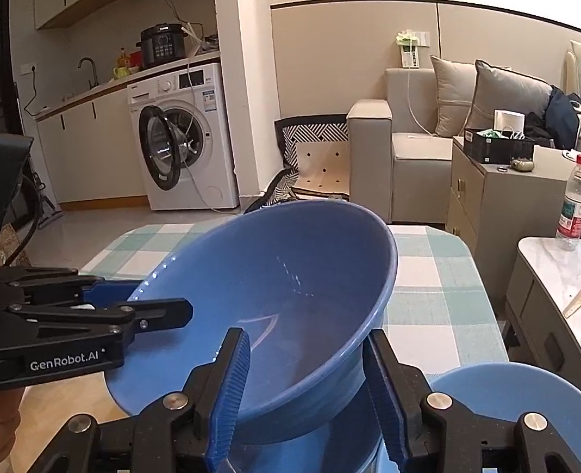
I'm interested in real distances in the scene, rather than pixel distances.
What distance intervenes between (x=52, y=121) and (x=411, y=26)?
263.1 cm

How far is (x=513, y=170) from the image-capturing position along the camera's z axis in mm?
693

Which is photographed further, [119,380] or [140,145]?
[140,145]

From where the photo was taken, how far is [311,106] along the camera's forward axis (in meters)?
2.052

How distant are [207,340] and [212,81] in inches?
64.14

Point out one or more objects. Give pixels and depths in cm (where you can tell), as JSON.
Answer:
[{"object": "marble side table", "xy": [577, 294], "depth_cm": 45.0}, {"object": "light blue plate", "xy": [569, 418]}, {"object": "water bottle", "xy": [574, 204]}]

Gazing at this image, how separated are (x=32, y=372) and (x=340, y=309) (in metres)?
0.175

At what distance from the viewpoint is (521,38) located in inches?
56.11

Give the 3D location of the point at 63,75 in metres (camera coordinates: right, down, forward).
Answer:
(-2.018, -1.451, 2.191)

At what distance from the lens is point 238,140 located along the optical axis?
172.4cm

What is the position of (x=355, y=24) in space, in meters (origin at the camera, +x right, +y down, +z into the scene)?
(0.381, -1.306, 1.712)

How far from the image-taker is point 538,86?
1.151 metres

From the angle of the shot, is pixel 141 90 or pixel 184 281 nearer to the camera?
pixel 184 281

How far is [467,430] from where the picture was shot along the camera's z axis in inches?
2.34

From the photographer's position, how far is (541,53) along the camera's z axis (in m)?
1.416

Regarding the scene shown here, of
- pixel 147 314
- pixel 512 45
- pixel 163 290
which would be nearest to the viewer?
pixel 147 314

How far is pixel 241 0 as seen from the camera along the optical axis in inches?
54.49

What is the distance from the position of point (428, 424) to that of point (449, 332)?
31.2 cm
